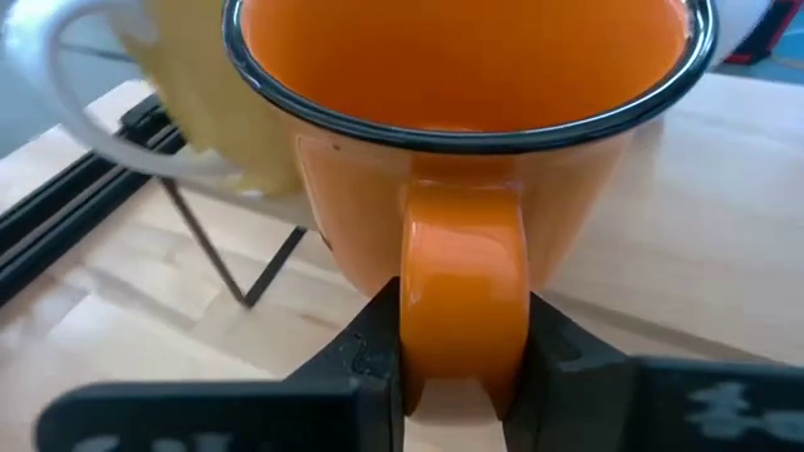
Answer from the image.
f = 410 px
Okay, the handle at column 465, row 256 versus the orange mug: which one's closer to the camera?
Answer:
The handle.
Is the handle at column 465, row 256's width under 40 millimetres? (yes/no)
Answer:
Yes.
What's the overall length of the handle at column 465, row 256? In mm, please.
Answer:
Approx. 39 millimetres.
